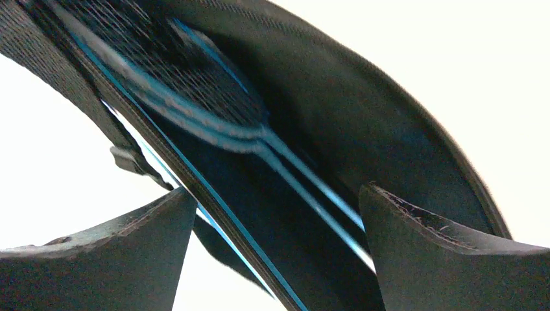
Question: Estimate how far the surface at 528,207 lies from the surface at 512,201 in the physical scene.
Answer: 2.6 centimetres.

Question: The surface at 75,250 is how far from the surface at 535,157?
Answer: 55.2 centimetres.

Question: From the surface at 115,251, how far is the surface at 9,222?
Answer: 24.4 centimetres.

Question: which of the surface at 512,201 and the surface at 9,222 does the camera see from farther away
Answer: The surface at 512,201.

Question: The surface at 535,157 closer than the surface at 75,250? Return a boolean.
Answer: False

Question: Need depth of the surface at 429,295 from the camera.
Answer: 8.0 centimetres.

